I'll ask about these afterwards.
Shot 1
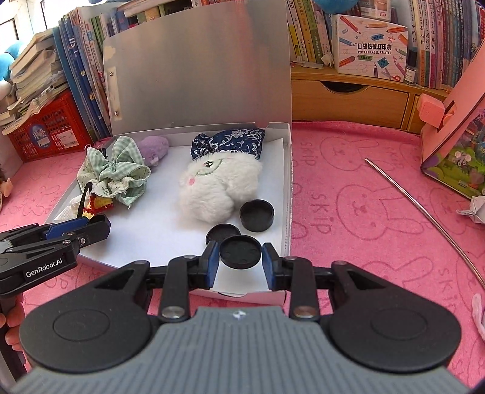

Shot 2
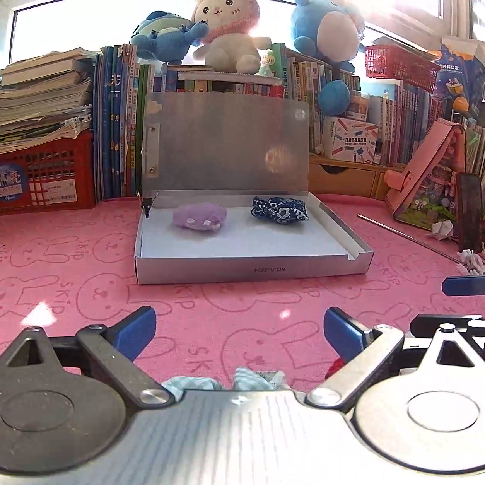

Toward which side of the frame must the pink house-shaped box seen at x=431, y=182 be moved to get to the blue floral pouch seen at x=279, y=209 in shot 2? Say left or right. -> left
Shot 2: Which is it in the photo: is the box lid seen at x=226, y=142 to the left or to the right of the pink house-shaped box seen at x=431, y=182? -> left
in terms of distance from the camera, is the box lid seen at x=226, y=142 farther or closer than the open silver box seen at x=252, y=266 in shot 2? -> farther
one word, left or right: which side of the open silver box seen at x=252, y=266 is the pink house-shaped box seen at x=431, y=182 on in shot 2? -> right
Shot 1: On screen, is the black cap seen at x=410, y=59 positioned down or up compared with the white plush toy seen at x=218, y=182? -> up
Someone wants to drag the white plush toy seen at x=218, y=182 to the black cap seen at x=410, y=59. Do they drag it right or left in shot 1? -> right
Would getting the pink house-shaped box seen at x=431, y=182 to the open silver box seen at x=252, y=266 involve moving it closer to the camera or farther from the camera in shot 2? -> closer
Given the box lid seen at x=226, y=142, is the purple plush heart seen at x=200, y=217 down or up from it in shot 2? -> down
